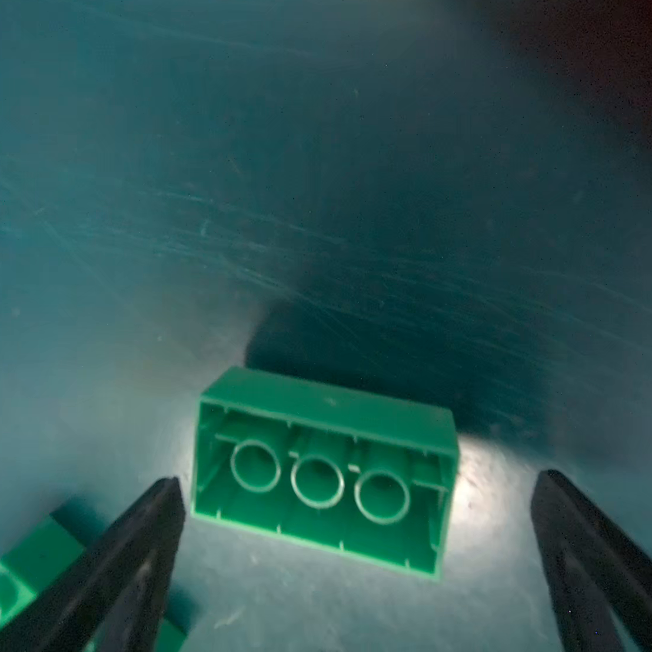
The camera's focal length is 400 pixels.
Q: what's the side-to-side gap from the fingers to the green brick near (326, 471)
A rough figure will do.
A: Left: 2 millimeters.
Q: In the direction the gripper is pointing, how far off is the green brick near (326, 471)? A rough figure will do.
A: 6 millimeters.
